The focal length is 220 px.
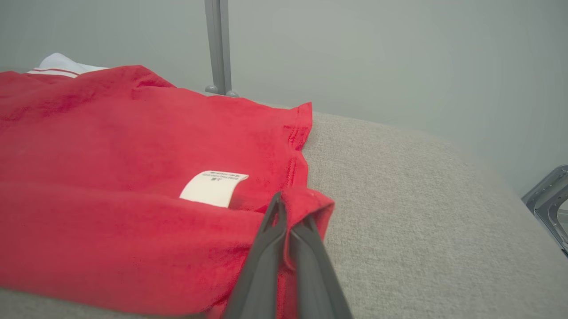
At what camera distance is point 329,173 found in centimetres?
19.6

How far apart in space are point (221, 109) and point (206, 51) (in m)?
0.422

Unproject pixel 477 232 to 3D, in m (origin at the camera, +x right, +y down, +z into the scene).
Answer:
(0.157, 0.044, 0.172)

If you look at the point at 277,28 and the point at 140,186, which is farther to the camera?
the point at 277,28

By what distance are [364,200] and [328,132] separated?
0.358 feet

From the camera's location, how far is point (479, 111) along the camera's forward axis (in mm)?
504

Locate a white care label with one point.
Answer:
(213, 188)

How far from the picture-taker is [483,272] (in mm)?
145

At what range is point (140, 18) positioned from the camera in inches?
20.29

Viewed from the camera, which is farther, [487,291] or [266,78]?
[266,78]

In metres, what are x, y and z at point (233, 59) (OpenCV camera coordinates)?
(-0.123, -0.292, 0.536)

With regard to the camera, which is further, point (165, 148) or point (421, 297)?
point (165, 148)

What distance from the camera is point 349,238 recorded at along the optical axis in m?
0.148

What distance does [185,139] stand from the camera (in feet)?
0.579

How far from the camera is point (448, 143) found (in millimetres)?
290

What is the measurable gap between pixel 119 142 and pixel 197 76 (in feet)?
1.641

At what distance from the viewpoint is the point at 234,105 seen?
242 millimetres

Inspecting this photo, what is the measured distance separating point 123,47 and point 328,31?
0.536m
